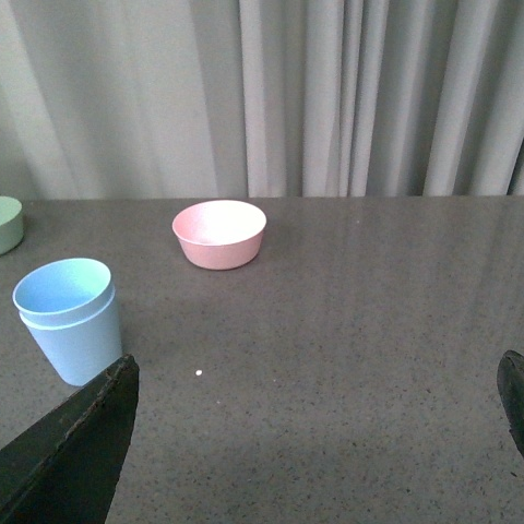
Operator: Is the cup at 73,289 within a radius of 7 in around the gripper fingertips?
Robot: No.
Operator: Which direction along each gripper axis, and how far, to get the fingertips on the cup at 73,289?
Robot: Left by 7.9 in, then down by 5.9 in, then forward by 10.2 in.
